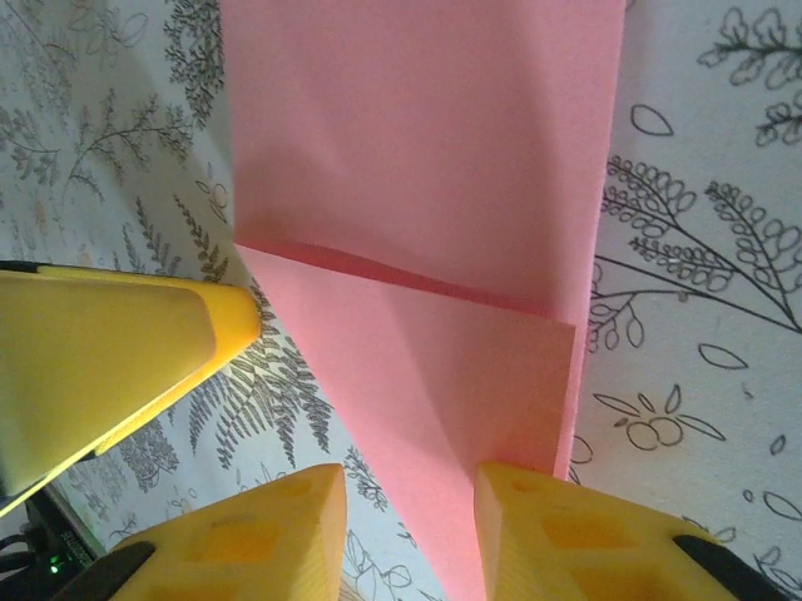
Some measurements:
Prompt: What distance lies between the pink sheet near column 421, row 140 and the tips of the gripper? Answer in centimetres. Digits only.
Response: 6.7

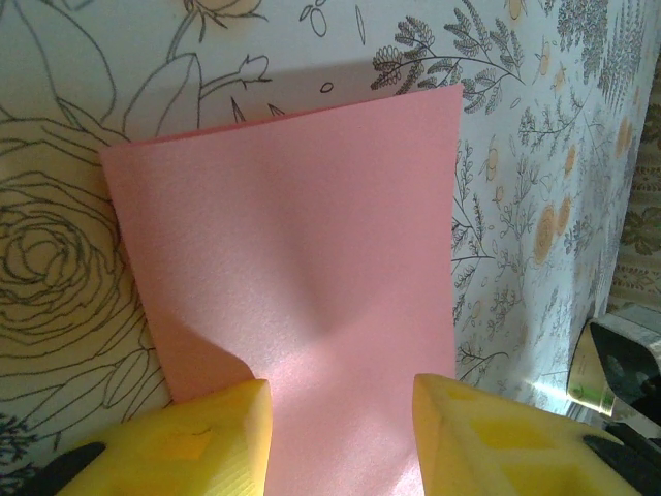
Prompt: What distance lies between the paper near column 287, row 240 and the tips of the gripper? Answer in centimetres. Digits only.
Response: 3.8

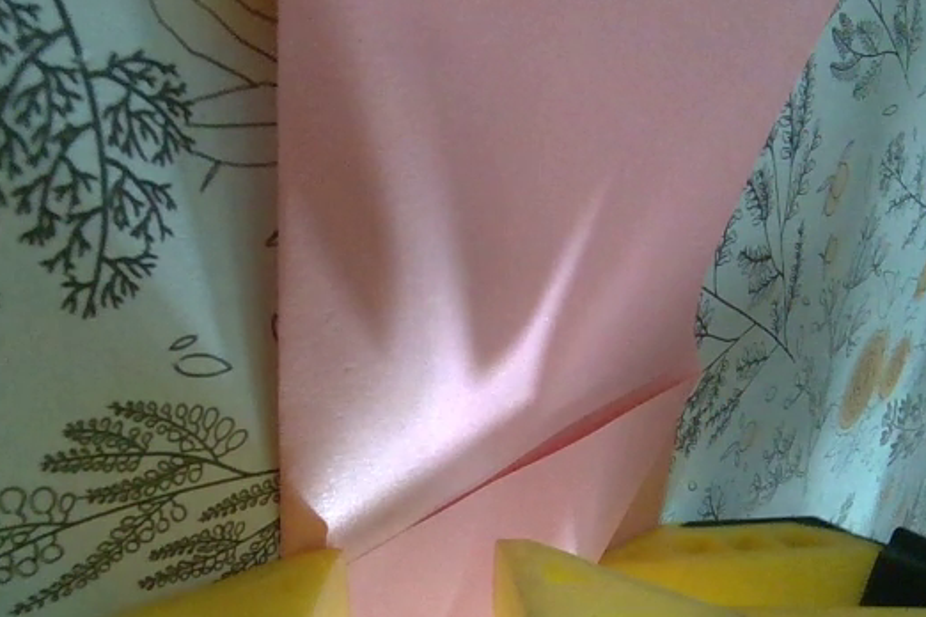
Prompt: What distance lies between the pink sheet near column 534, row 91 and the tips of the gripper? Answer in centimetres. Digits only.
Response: 6.6

